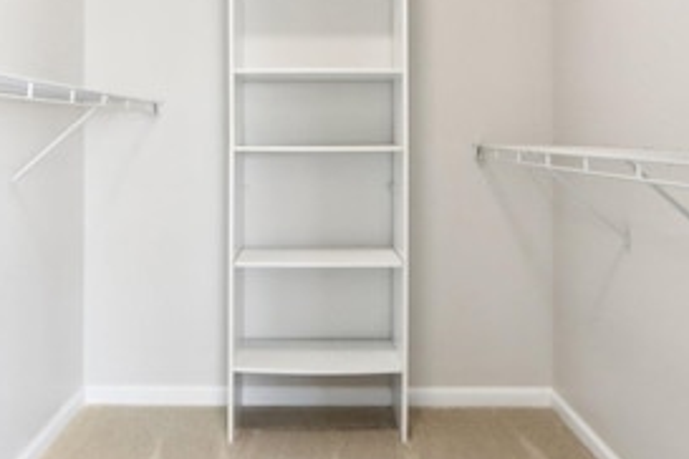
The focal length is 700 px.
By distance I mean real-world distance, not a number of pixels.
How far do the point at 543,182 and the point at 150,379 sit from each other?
176 cm

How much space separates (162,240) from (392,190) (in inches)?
37.3

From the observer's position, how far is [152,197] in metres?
2.79

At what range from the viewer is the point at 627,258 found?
223 centimetres

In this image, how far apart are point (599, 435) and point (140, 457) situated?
5.09 ft

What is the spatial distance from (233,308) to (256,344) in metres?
0.31

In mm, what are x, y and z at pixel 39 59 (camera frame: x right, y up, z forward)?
(-1039, 580, 2255)

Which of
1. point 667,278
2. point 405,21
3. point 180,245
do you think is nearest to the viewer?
point 667,278

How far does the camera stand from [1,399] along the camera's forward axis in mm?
2133

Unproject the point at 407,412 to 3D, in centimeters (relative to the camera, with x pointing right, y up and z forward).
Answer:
(22, -65, 275)

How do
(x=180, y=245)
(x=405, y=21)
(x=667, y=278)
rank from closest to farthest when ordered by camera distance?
(x=667, y=278)
(x=405, y=21)
(x=180, y=245)

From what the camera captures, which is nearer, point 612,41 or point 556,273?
point 612,41

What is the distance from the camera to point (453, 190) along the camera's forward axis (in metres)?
2.84

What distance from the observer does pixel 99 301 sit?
2.85 metres

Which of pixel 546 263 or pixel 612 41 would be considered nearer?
pixel 612 41

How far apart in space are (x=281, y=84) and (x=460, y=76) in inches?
28.5

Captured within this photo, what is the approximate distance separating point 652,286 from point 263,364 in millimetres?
1301

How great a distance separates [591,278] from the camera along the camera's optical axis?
252 centimetres

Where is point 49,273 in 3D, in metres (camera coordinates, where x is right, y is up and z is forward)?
(-1.04, -0.14, 2.44)

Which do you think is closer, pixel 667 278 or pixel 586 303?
pixel 667 278

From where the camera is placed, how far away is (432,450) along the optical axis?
102 inches

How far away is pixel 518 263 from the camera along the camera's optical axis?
9.50ft

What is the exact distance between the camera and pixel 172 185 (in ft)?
9.15
